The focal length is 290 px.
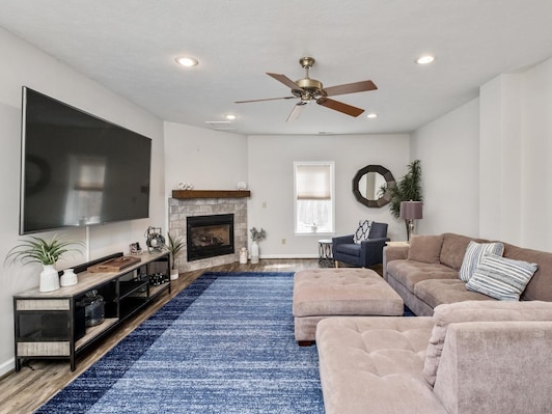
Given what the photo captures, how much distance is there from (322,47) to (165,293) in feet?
11.5

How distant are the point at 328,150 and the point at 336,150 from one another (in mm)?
173

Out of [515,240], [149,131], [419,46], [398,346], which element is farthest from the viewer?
[149,131]

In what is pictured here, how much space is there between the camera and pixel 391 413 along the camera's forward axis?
1.08 m

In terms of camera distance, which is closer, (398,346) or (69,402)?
(398,346)

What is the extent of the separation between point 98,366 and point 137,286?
40.2 inches

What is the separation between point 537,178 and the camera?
266 cm

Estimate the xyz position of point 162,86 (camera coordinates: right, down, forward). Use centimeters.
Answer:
(-128, -137, 332)

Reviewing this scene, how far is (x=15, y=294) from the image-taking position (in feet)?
7.71

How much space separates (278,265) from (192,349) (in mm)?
3021

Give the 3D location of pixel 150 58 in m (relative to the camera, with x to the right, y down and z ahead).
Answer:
(-1.12, -1.34, 2.64)

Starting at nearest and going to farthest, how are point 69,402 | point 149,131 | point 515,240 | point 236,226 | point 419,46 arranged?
1. point 69,402
2. point 419,46
3. point 515,240
4. point 149,131
5. point 236,226

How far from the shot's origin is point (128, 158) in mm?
3367

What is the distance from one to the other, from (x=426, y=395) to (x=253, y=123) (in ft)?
14.7

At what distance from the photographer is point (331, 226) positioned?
5.92 metres

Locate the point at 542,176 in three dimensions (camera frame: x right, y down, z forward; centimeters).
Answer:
(261, -29, 262)

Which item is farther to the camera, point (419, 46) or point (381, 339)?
point (419, 46)

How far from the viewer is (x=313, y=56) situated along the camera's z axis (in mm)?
2513

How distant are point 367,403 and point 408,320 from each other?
3.25ft

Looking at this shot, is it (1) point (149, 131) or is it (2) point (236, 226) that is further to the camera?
(2) point (236, 226)

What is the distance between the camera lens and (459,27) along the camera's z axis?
6.59 ft

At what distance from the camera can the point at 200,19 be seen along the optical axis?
6.64 feet

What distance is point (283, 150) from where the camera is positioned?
233 inches
